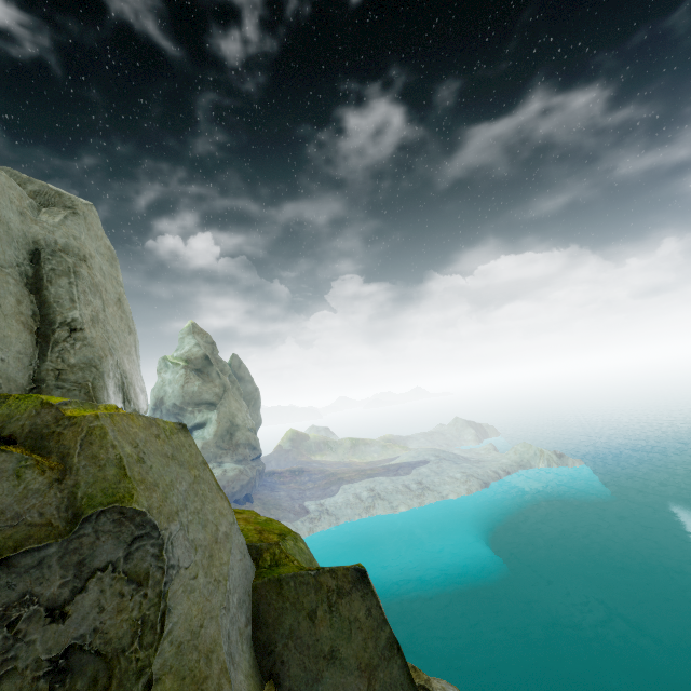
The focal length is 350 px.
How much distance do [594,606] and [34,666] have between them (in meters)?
50.0

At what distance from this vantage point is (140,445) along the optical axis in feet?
24.9

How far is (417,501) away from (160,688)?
156ft

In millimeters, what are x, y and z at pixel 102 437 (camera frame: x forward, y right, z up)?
(6973, -4914, -1863)

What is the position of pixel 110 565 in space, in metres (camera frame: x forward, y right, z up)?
(6.12, -4.16, -3.89)

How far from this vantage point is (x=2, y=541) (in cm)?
538

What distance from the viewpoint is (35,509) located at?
5836 millimetres

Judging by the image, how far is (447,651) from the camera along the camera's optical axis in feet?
104

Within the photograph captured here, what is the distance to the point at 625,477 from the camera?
73.9 m

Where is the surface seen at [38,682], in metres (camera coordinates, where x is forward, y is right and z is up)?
(5.11, -4.55, -4.99)

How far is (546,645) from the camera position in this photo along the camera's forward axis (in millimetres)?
31625

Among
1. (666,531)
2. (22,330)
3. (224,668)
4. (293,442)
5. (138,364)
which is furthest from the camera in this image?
(293,442)

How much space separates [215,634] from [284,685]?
2.47 m

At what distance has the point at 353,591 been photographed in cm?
966

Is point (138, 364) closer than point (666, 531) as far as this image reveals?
Yes

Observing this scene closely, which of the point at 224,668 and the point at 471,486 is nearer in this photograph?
the point at 224,668

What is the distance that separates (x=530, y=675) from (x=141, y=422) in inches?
1585

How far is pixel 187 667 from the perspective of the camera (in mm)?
5949

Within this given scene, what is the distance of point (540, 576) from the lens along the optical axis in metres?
42.9

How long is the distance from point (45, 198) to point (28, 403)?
899cm

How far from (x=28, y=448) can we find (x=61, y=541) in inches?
81.6

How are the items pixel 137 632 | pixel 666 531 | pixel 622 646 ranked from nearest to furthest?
pixel 137 632 → pixel 622 646 → pixel 666 531

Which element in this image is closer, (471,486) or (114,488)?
(114,488)
